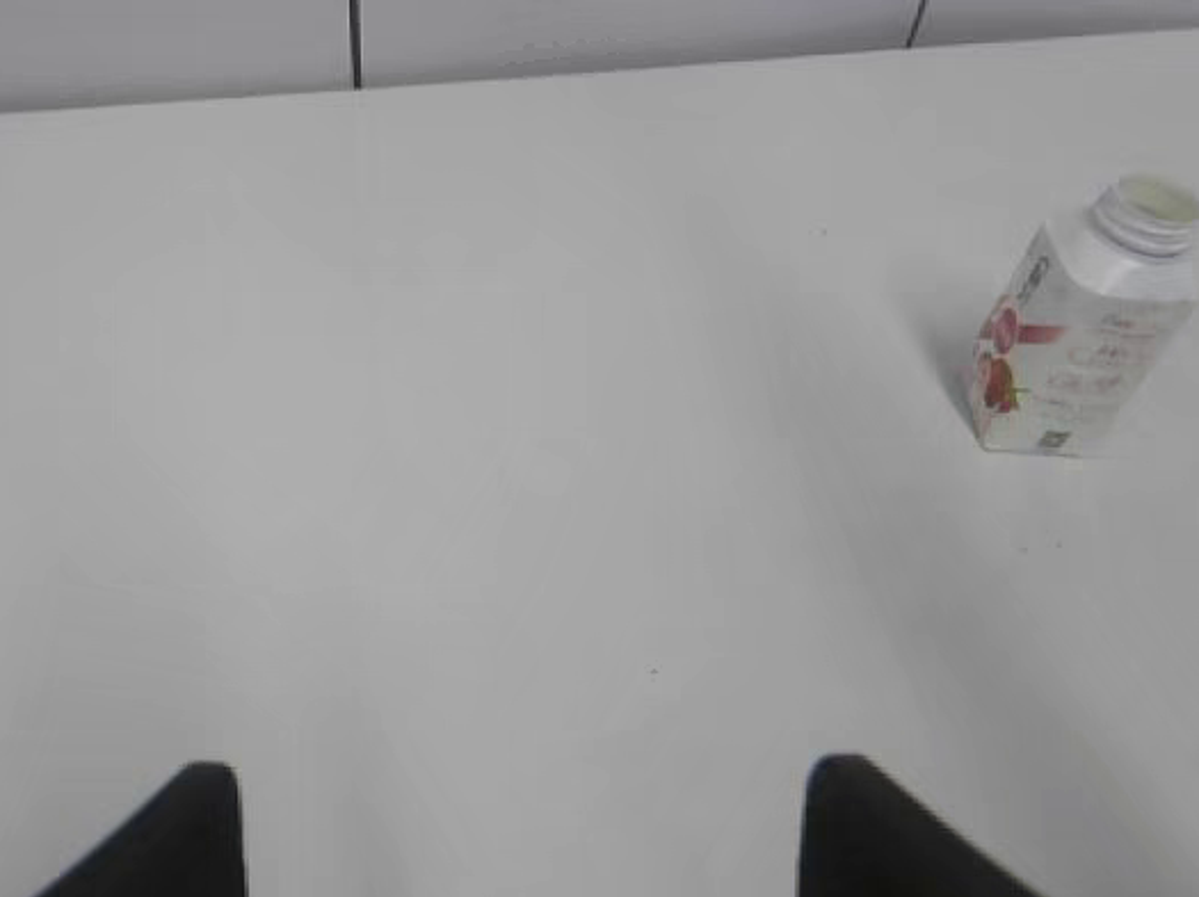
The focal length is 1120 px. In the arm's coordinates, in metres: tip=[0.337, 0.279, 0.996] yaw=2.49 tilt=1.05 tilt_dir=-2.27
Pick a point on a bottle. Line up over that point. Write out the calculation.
Bottle: pixel (1085, 325)
Going straight down, the gripper lands: below the picture
Offset right in the picture ≈ 0.212 m
Offset up in the picture ≈ 0.258 m
Picture right, in the arm's axes = (cos(yaw), sin(yaw)) = (cos(2.49), sin(2.49)) = (-0.795, 0.606)
Picture up, in the arm's axes = (-sin(yaw), cos(yaw)) = (-0.606, -0.795)
Move = offset right × picture right + offset up × picture up = 0.212 × (-0.795, 0.606) + 0.258 × (-0.606, -0.795) = (-0.325, -0.077) m
Goal = tip + move = (0.337, 0.279) + (-0.325, -0.077) = (0.012, 0.202) m
Distance to move = √((-0.325)² + (-0.077)²) = 0.334 m
Lined up before the move (within 0.02 m)? 0.334 ≥ 0.02, so no
